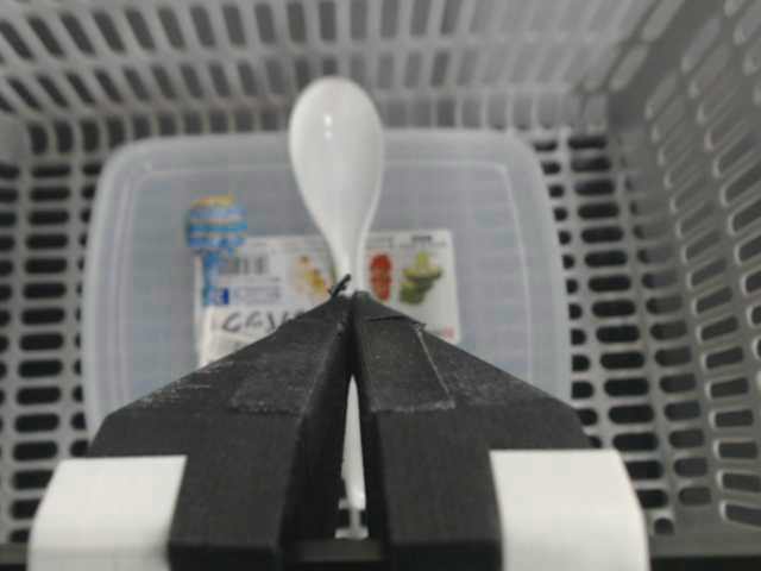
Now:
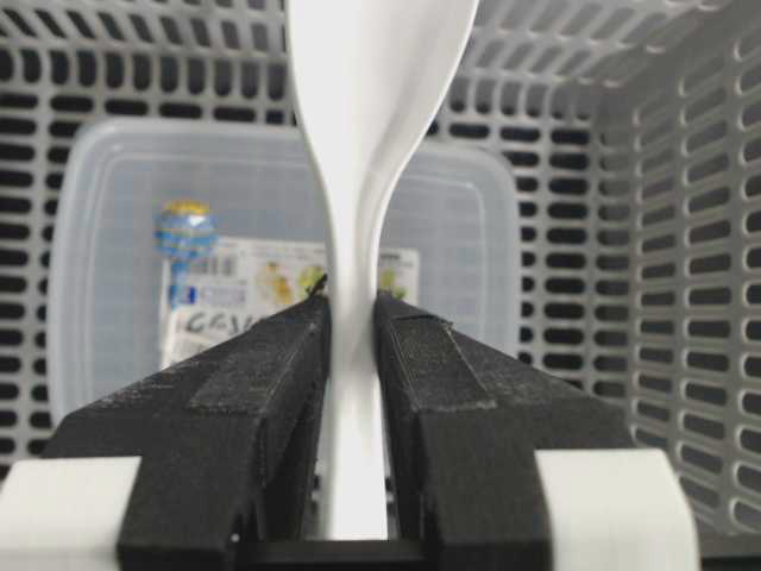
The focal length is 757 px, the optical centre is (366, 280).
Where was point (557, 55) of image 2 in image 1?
[559, 56]
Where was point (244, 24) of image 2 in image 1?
[259, 63]
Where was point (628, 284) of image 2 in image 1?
[674, 270]
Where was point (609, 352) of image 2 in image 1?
[670, 346]
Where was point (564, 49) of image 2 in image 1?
[565, 48]
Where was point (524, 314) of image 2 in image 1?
[573, 315]
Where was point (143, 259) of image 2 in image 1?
[175, 265]
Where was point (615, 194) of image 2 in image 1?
[643, 188]
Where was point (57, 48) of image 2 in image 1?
[87, 118]
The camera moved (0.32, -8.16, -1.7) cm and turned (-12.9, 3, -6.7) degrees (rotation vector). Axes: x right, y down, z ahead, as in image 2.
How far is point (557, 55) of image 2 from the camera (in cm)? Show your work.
Same point in image 1: (559, 56)
Lens distortion: small
Corrected for the turn = (559, 56) rotated by (12.9, -3, 6.7) degrees = (571, -116)
Disparity in y = -116 - 55 = -171 px
Pixels from centre = -116 - 280 = -396 px
Depth = (focal length * move down - pixels from centre * move ahead) / disparity = (757 * (-8.16) - (-396) * (-1.7)) / (-171) = (-6177.12 - 673.2) / (-171) = -6850.32 / (-171) = 40.1 cm
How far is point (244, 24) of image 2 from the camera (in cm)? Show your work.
Same point in image 1: (259, 63)
Lens distortion: small
Corrected for the turn = (259, 63) rotated by (12.9, -3, 6.7) degrees = (245, -156)
Disparity in y = -156 - 24 = -180 px
Pixels from centre = -156 - 280 = -436 px
Depth = (focal length * move down - pixels from centre * move ahead) / disparity = (757 * (-8.16) - (-436) * (-1.7)) / (-180) = (-6177.12 - 741.2) / (-180) = -6918.32 / (-180) = 38.4 cm
